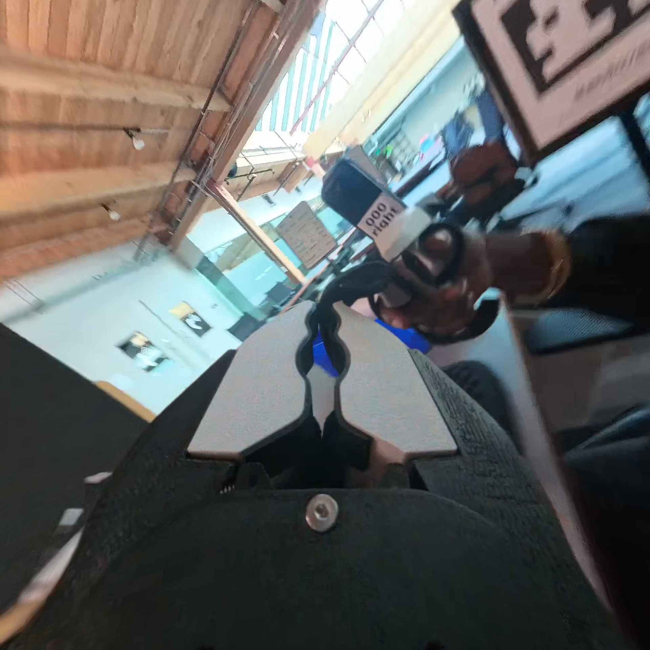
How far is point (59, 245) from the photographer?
12.573ft

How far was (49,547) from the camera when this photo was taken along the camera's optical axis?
1.350 feet

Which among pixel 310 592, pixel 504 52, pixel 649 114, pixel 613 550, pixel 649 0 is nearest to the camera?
pixel 310 592

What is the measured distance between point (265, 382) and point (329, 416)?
45.9 cm

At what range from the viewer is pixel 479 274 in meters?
0.239

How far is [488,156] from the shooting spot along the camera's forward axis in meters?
1.651

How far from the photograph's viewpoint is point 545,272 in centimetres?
24.5

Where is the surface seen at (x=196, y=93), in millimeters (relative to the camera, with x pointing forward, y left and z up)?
(3380, 1588, 2868)

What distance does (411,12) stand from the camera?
4.488 m

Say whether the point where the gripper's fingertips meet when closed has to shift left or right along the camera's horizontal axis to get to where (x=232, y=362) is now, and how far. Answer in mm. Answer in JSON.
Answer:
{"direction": "left", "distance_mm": 29}

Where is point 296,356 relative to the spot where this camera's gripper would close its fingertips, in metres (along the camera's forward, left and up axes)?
(-0.052, 0.009, -0.020)

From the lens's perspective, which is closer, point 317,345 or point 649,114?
point 317,345

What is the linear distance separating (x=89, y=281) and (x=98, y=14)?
10.753ft

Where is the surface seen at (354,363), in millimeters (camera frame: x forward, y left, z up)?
(88, -10, -13)

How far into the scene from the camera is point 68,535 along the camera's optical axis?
1.405 feet

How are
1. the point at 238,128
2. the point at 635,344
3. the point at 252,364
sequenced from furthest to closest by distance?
the point at 238,128 → the point at 635,344 → the point at 252,364

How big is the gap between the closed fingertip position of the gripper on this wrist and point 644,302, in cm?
29.6

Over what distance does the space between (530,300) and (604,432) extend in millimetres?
295

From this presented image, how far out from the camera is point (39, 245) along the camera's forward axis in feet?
12.061

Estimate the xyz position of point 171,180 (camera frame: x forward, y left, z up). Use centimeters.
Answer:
(387.2, 217.5, 204.5)

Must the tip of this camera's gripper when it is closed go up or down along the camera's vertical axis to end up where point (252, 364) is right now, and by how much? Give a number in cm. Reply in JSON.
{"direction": "down", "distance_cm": 2.3}

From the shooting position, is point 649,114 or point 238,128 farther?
point 238,128

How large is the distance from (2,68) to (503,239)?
3279 millimetres

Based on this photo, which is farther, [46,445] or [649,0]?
[46,445]

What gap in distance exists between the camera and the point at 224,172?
4564 mm

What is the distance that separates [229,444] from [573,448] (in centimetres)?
54.1

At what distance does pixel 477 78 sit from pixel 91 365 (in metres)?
7.787
